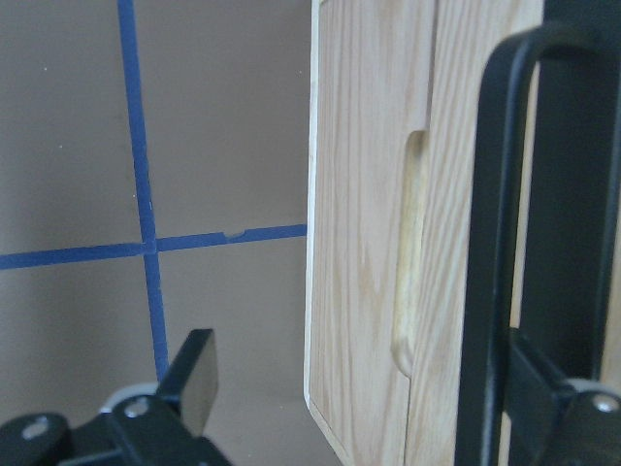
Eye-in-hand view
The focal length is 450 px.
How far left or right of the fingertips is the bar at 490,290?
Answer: Right 0.039 metres
